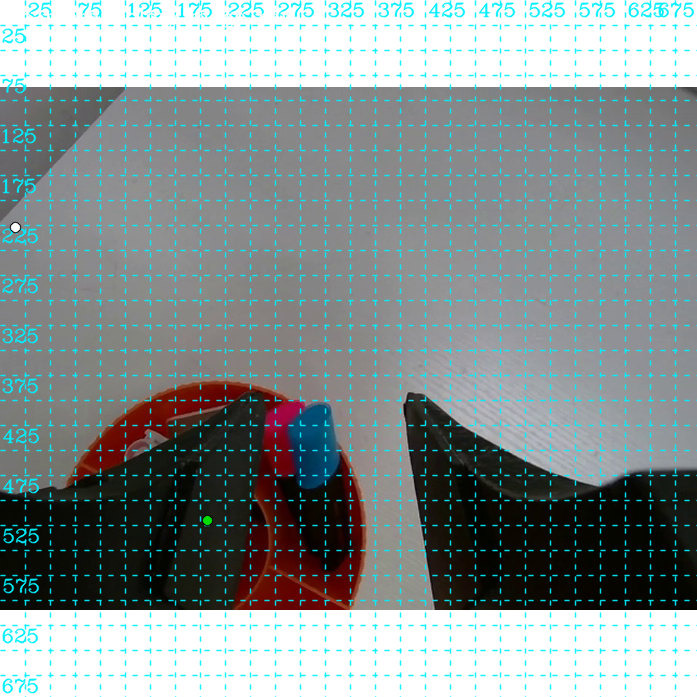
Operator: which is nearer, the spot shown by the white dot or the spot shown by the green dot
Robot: the spot shown by the green dot
